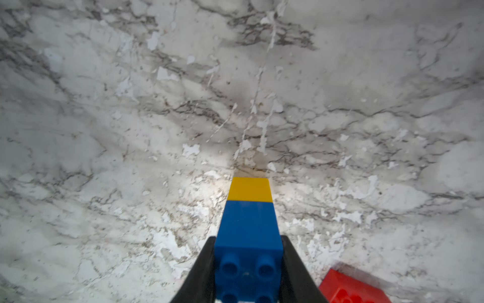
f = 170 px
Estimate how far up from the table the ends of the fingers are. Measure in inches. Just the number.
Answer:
2.5
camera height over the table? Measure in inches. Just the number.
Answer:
5.7
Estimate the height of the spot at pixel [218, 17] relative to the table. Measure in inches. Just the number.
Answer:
0.0
